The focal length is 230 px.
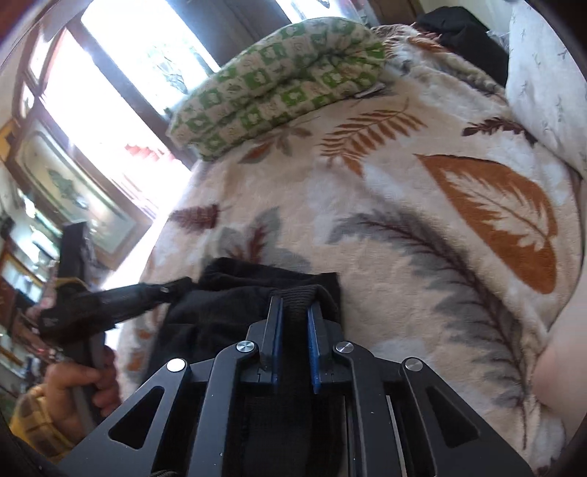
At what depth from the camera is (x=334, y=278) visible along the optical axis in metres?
0.165

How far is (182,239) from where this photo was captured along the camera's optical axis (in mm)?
329

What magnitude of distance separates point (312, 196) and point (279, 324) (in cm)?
17.0

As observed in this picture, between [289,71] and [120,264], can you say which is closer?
[289,71]

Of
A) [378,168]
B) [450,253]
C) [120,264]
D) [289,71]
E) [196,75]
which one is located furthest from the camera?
[120,264]

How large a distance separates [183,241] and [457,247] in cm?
34.7

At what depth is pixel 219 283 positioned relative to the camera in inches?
7.71

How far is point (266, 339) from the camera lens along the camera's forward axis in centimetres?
8.5

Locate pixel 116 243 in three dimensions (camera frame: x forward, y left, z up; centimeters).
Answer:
(175.5, 175.1, 1.5)

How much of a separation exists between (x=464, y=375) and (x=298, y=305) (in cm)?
11.7

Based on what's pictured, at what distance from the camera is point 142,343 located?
9.51 inches

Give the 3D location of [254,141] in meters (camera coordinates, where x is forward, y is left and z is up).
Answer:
(0.401, 0.072, 0.200)

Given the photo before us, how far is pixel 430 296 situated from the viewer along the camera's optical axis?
12.9cm

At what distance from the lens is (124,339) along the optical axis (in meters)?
0.272

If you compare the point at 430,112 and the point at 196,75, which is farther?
the point at 196,75

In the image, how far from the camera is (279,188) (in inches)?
10.93

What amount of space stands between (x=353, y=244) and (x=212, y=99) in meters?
0.360

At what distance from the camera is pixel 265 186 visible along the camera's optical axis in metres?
0.295

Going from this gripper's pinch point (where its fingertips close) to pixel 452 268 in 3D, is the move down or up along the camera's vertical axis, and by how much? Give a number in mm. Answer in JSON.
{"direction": "up", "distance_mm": 20}

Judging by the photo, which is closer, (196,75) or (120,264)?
(196,75)

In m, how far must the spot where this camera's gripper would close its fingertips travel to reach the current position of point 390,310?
0.067

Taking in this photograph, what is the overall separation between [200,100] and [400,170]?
36.4cm

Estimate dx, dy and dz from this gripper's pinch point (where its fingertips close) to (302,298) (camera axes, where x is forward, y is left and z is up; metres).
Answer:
(-0.004, -0.005, 0.006)

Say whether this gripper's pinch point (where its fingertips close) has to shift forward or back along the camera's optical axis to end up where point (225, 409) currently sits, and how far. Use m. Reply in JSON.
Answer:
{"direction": "back", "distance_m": 0.082}

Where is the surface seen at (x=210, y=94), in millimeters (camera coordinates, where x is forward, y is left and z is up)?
(325, 149, 273)

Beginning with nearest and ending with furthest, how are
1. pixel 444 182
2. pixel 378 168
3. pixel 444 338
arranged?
pixel 444 338 → pixel 444 182 → pixel 378 168

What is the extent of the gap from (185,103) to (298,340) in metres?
0.452
